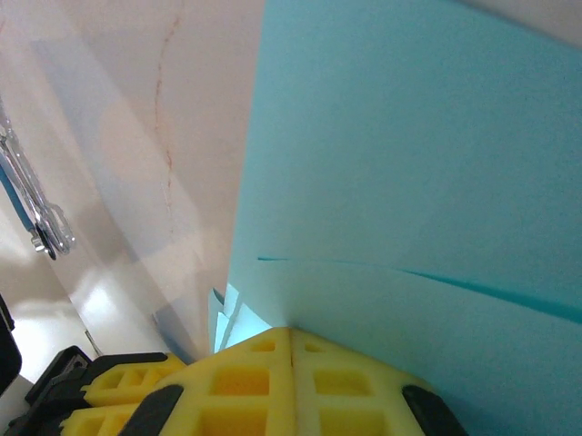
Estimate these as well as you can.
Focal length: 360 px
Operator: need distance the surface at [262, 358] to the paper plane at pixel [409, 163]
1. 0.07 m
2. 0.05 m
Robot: 2
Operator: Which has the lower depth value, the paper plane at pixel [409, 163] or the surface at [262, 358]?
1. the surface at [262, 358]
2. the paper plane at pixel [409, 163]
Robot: 2
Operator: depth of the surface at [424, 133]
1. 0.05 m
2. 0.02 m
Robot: 1
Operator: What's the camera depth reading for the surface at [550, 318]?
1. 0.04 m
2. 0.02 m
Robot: 1
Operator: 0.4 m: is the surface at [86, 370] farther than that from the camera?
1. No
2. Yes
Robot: 1
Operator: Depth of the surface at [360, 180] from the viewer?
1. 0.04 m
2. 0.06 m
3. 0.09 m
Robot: 2
